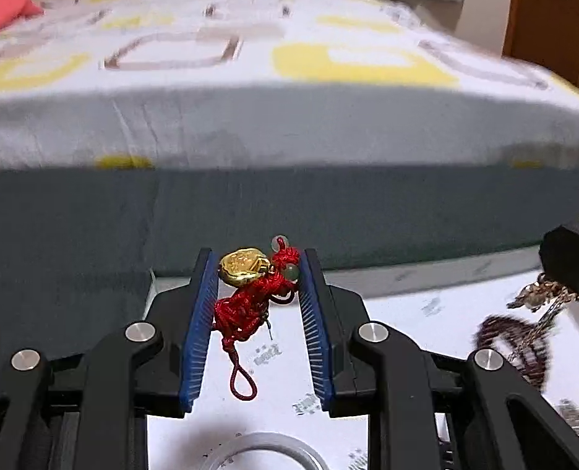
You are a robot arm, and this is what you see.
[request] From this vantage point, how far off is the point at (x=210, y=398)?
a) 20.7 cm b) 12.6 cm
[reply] a)
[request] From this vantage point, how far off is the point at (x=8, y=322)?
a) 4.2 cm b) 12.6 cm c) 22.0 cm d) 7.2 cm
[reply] c)
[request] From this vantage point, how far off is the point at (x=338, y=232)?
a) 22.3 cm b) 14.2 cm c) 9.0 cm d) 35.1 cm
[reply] d)
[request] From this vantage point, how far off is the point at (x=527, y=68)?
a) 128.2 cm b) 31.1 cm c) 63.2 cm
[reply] c)
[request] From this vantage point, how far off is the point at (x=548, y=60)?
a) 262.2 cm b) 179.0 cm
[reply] b)
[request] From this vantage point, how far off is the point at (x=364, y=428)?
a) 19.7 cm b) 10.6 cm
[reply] a)
